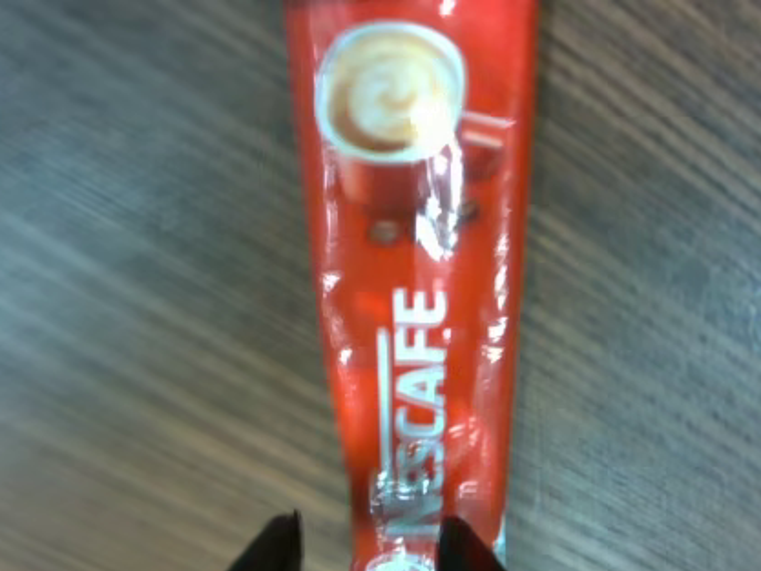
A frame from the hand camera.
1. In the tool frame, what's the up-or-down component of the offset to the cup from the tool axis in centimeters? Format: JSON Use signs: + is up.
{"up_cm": 6.1}
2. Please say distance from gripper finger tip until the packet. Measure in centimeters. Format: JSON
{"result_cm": 7.0}
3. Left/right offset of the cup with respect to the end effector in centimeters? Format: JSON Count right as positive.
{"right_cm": 0.6}
